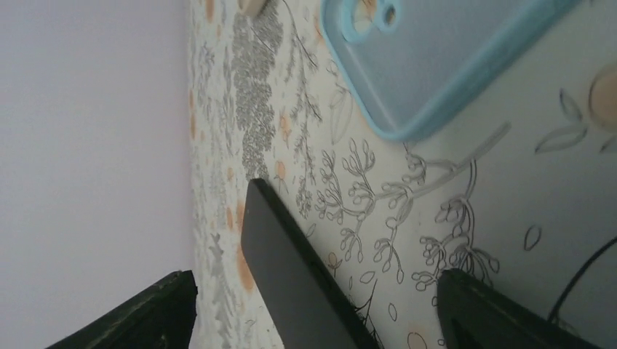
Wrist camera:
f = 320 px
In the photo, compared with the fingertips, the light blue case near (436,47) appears higher.
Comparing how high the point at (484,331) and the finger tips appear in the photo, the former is lower.
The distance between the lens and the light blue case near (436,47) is 10 centimetres.
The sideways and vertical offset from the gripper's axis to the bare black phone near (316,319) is 0 centimetres right and 6 centimetres down.
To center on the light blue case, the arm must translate right.
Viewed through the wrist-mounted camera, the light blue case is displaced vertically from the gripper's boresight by 7 centimetres up.
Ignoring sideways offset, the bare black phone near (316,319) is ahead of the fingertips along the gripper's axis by 4 centimetres.
